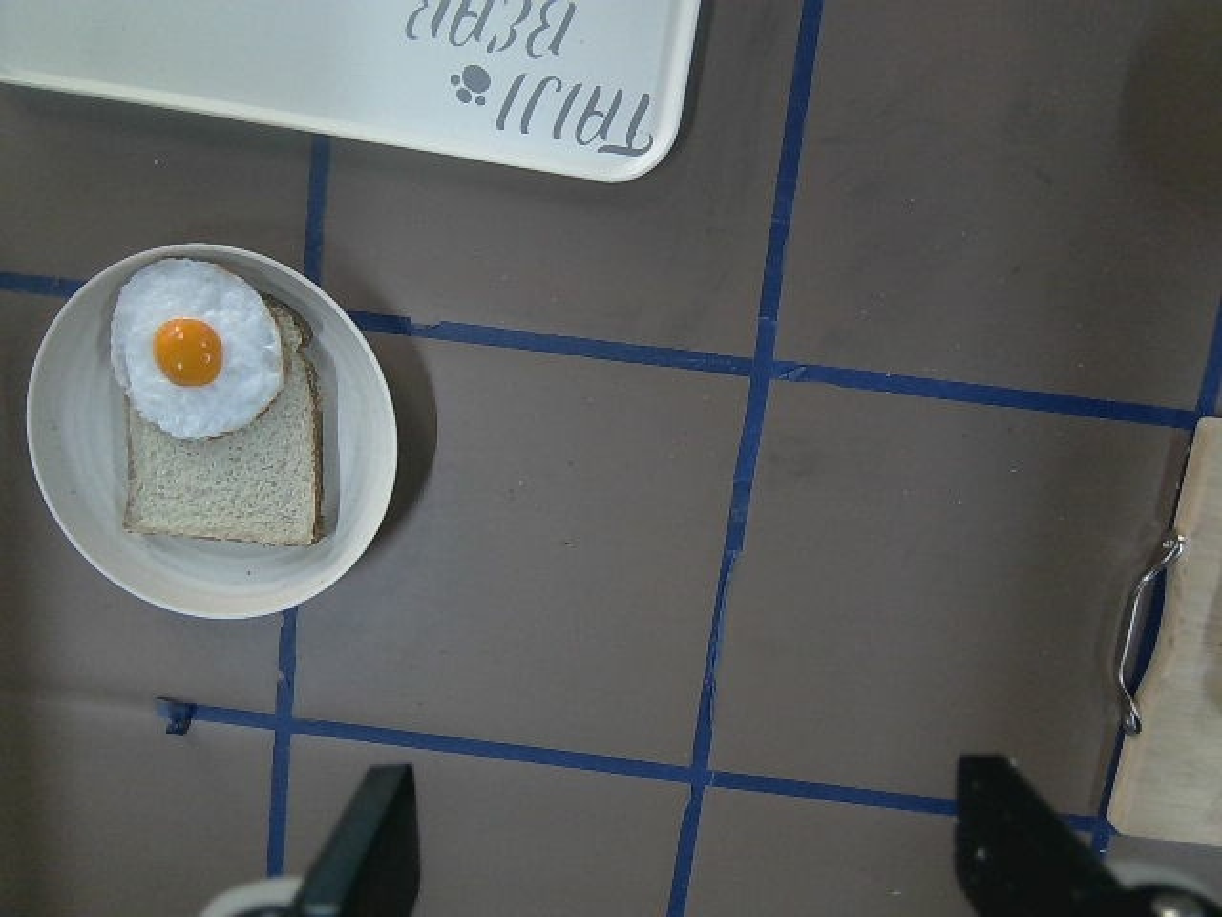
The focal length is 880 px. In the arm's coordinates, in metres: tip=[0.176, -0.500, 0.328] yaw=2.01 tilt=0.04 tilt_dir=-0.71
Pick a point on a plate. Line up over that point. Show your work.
Plate: at (197, 577)
Spot straight below the gripper: (663, 496)
Error right in the picture: about -0.263 m
Error up in the picture: about -0.043 m
Picture right, in the arm's axes = (cos(yaw), sin(yaw)) = (cos(2.01), sin(2.01)) = (-0.425, 0.905)
Picture up, in the arm's axes = (-sin(yaw), cos(yaw)) = (-0.905, -0.425)
Move = error right * picture right + error up * picture up = -0.263 * (-0.425, 0.905) + (-0.043) * (-0.905, -0.425) = (0.151, -0.220) m
Goal = tip + move = (0.176, -0.500) + (0.151, -0.220) = (0.327, -0.720) m
Length of the move = sqrt(0.151^2 + (-0.220)^2) = 0.267 m
Lined up already (within 0.02 m)? 0.267 >= 0.02, so no
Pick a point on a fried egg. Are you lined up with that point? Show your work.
Fried egg: at (197, 362)
Spot straight below the gripper: (663, 496)
Error right in the picture: about -0.239 m
Error up in the picture: about 0.078 m
Picture right, in the arm's axes = (cos(yaw), sin(yaw)) = (cos(2.01), sin(2.01)) = (-0.425, 0.905)
Picture up, in the arm's axes = (-sin(yaw), cos(yaw)) = (-0.905, -0.425)
Move = error right * picture right + error up * picture up = -0.239 * (-0.425, 0.905) + 0.078 * (-0.905, -0.425) = (0.031, -0.249) m
Goal = tip + move = (0.176, -0.500) + (0.031, -0.249) = (0.207, -0.749) m
Length of the move = sqrt(0.031^2 + (-0.249)^2) = 0.251 m
Lined up (within 0.02 m)? 0.251 >= 0.02, so no
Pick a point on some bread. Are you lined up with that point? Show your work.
Bread: at (243, 486)
Spot straight below the gripper: (663, 496)
Error right in the picture: about -0.227 m
Error up in the picture: about 0.010 m
Picture right, in the arm's axes = (cos(yaw), sin(yaw)) = (cos(2.01), sin(2.01)) = (-0.425, 0.905)
Picture up, in the arm's axes = (-sin(yaw), cos(yaw)) = (-0.905, -0.425)
Move = error right * picture right + error up * picture up = -0.227 * (-0.425, 0.905) + 0.010 * (-0.905, -0.425) = (0.087, -0.210) m
Goal = tip + move = (0.176, -0.500) + (0.087, -0.210) = (0.263, -0.710) m
Length of the move = sqrt(0.087^2 + (-0.210)^2) = 0.227 m
Lined up (within 0.02 m)? 0.227 >= 0.02, so no
